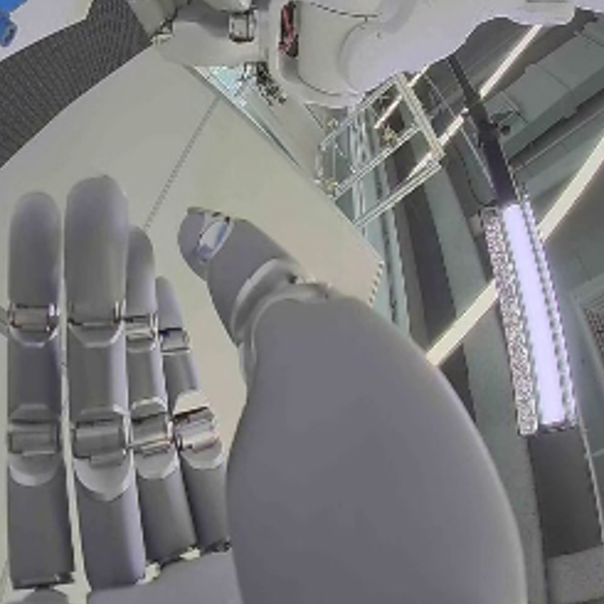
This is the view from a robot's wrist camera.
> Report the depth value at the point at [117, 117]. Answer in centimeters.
101.2 centimeters.
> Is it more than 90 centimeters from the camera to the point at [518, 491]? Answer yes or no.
Yes.
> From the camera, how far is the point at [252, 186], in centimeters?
130.9 centimeters.
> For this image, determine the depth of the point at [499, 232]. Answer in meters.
0.641 meters.
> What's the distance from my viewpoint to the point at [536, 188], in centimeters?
270.5 centimeters.
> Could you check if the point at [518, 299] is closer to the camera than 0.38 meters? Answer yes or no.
No.
